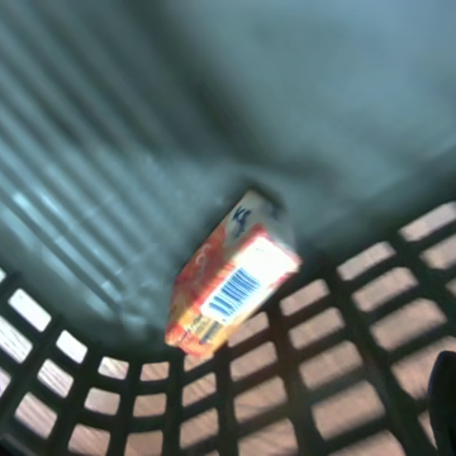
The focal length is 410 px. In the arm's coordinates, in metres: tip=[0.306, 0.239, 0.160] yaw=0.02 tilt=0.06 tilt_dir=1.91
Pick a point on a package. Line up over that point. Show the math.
Package: at (245, 261)
Going straight down, the gripper lands at: (210, 190)
Gap right in the picture ~ 0.016 m
Gap up in the picture ~ -0.015 m
Picture right, in the arm's axes = (cos(yaw), sin(yaw)) = (cos(0.02), sin(0.02)) = (1.000, 0.020)
Picture up, in the arm's axes = (-sin(yaw), cos(yaw)) = (-0.020, 1.000)
Move = gap right * picture right + gap up * picture up = 0.016 * (1.000, 0.020) + (-0.015) * (-0.020, 1.000) = (0.016, -0.015) m
Target = tip + move = (0.306, 0.239) + (0.016, -0.015) = (0.322, 0.224) m
Length of the move = sqrt(0.016**2 + (-0.015)**2) = 0.022 m
Lined up already (within 0.02 m)? 0.022 >= 0.02, so no
